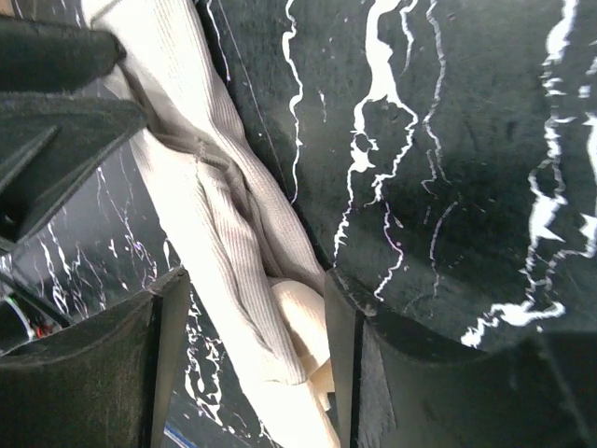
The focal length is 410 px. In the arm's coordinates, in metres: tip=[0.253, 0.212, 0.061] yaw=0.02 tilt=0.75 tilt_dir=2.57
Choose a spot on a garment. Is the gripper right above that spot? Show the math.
Garment: pixel (229, 223)
Going straight down, the gripper lands at: (323, 226)
Gap right in the picture ~ -0.032 m
Gap up in the picture ~ 0.003 m
Picture right, in the arm's axes = (cos(yaw), sin(yaw)) = (cos(0.02), sin(0.02)) = (1.000, 0.020)
Picture up, in the arm's axes = (-sin(yaw), cos(yaw)) = (-0.020, 1.000)
Move = gap right * picture right + gap up * picture up = -0.032 * (1.000, 0.020) + 0.003 * (-0.020, 1.000) = (-0.032, 0.002) m
Target = tip + move = (0.253, 0.212) + (-0.032, 0.002) = (0.221, 0.214) m
Length of the move = sqrt((-0.032)**2 + 0.002**2) = 0.032 m
Lined up (within 0.02 m)? 0.032 >= 0.02, so no
